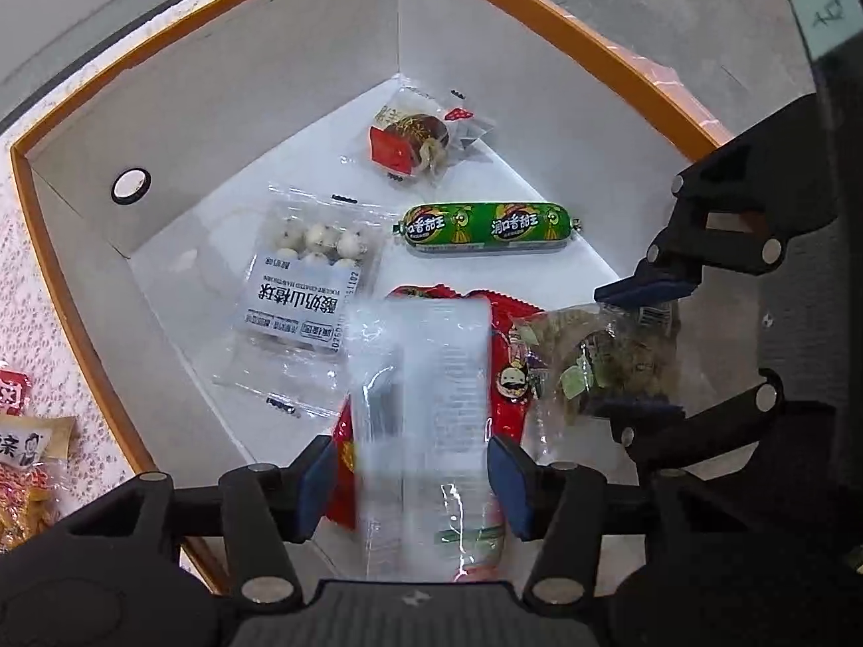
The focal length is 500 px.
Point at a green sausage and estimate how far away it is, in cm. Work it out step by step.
Location: (485, 227)
Endpoints: (394, 229), (571, 223)
Apparent size = √((571 - 394)² + (229 - 223)²) = 177 px
True size ≈ 9.1 cm
Distance from the camera = focal length · true size / apparent size = 500 · 9.1 / 177 = 25.7 cm
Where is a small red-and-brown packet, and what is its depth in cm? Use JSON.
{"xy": [412, 140], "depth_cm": 24.1}
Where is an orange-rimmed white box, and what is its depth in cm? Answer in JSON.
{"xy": [213, 84], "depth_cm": 20.2}
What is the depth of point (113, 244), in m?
0.234
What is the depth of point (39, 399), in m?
0.226
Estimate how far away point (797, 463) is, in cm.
8.8
